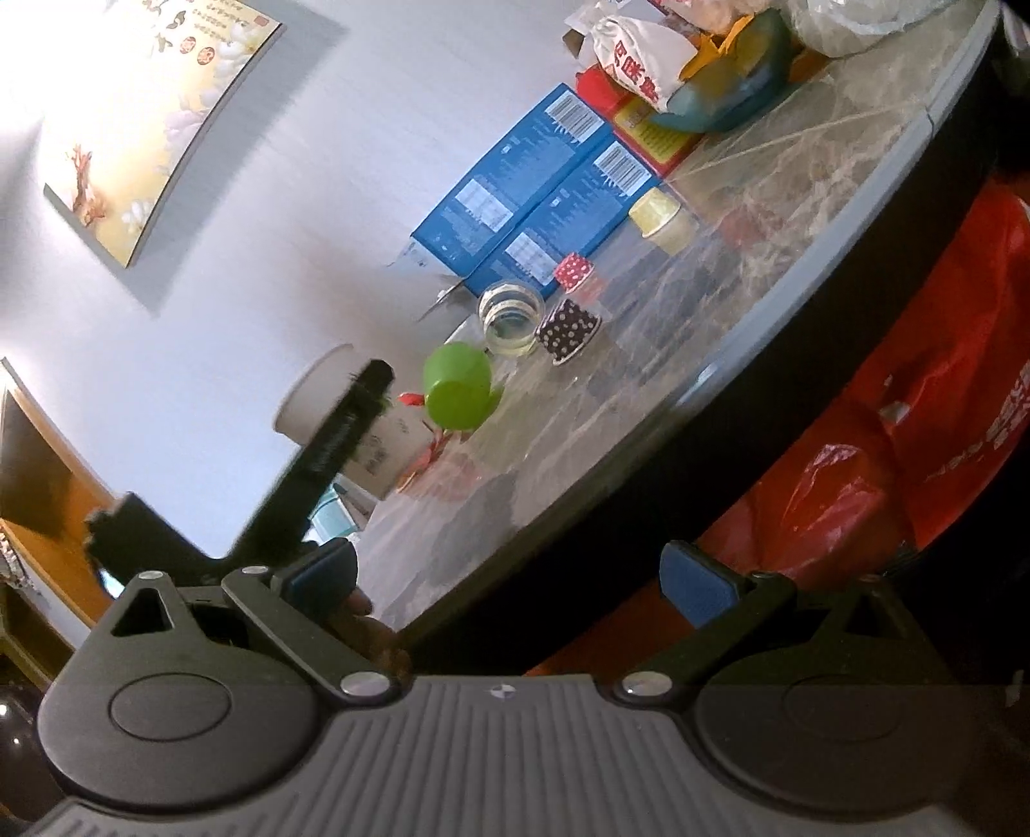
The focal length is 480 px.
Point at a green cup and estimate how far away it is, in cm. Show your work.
Pixel: (456, 373)
Opposite edges: (424, 403), (490, 372)
Apparent size = √((490 - 424)² + (403 - 372)²) = 73 px
True size ≈ 6.8 cm
Depth = focal length · true size / apparent size = 480 · 6.8 / 73 = 44.7 cm
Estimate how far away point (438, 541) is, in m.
0.286
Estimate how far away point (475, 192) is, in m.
0.578
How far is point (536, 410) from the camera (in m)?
0.311
